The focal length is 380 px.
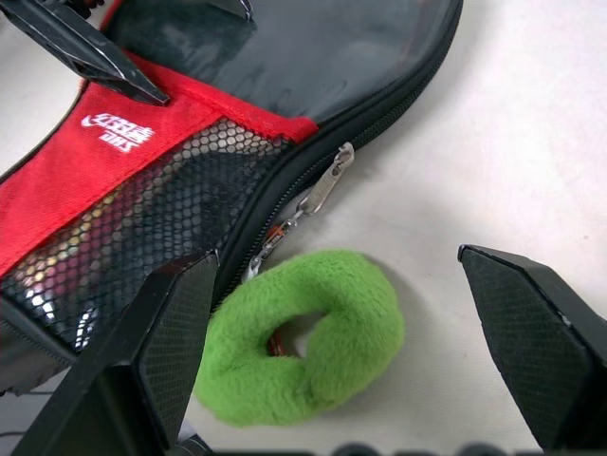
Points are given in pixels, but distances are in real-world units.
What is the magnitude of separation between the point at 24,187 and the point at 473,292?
0.184 m

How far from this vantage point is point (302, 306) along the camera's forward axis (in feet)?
0.435

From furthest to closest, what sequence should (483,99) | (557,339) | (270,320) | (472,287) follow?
1. (483,99)
2. (270,320)
3. (472,287)
4. (557,339)

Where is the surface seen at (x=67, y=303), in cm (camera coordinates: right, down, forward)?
(-8.8, 2.8, 13.6)

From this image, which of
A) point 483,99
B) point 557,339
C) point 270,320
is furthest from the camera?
point 483,99

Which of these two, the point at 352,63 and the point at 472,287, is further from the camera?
the point at 352,63

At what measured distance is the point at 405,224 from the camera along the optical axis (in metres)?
0.154

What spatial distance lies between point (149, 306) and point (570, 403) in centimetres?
7.5

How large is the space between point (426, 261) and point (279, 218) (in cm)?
6.3

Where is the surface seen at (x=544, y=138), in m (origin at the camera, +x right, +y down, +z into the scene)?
(0.103, -0.039, 0.159)

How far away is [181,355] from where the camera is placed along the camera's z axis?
0.074 m

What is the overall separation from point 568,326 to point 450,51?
0.151 m

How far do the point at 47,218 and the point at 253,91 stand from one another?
0.341 ft

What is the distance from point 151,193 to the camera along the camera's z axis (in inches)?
5.95

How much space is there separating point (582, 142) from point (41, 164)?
0.237 metres

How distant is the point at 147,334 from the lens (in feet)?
0.202

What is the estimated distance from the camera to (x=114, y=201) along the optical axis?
152mm

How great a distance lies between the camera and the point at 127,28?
0.194 meters

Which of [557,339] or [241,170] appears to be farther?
[241,170]

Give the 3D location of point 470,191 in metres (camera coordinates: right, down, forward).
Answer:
(0.070, -0.015, 0.156)

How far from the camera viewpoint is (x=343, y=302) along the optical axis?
125 mm

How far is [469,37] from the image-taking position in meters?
0.176

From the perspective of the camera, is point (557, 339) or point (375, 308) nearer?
point (557, 339)
